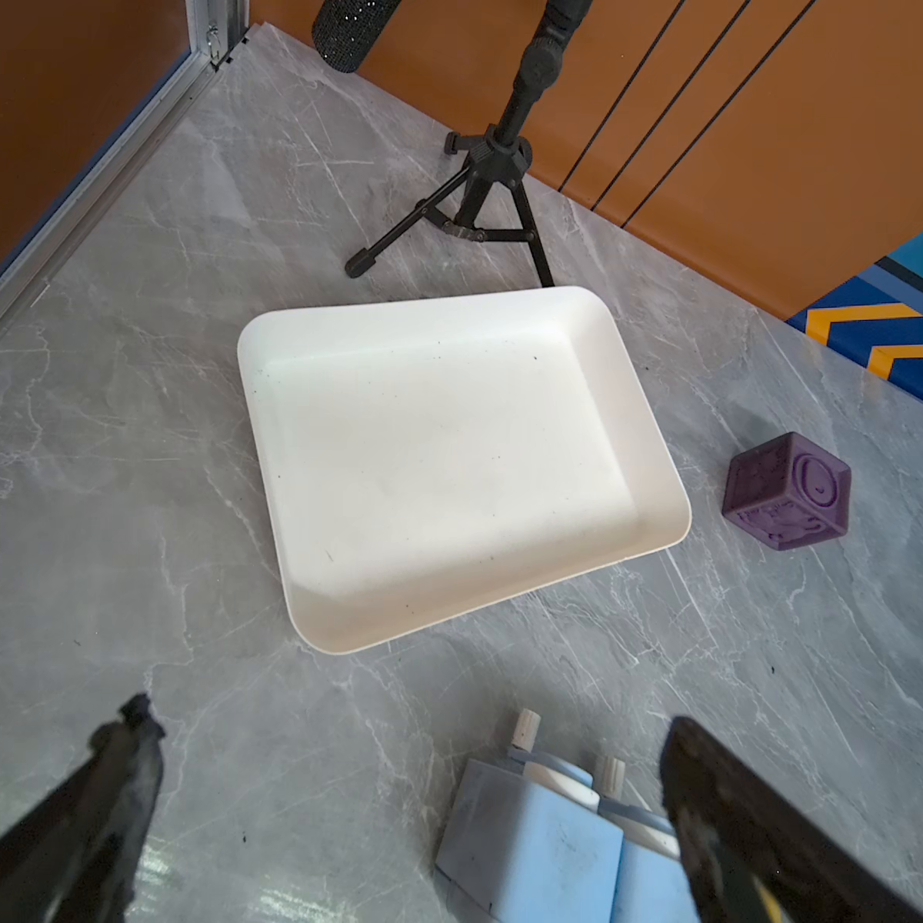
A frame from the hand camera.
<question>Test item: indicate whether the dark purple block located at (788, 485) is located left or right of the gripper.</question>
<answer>For the dark purple block located at (788, 485), it's right.</answer>
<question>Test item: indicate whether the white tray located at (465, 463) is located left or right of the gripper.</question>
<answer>For the white tray located at (465, 463), it's right.</answer>
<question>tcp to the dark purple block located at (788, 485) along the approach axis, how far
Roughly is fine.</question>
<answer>The dark purple block located at (788, 485) is 26 cm ahead.</answer>
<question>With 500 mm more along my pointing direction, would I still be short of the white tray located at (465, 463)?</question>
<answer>no</answer>
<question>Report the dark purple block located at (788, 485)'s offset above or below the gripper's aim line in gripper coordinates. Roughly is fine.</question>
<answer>The up/down offset of the dark purple block located at (788, 485) from the tool axis, in gripper coordinates, is 10 cm down.</answer>
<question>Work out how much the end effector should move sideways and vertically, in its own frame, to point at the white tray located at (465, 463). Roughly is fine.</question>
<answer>The in-plane displacement from the gripper axis to the white tray located at (465, 463) amounts to 3 cm right and 8 cm down.</answer>
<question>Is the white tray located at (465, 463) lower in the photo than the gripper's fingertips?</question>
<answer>No.</answer>
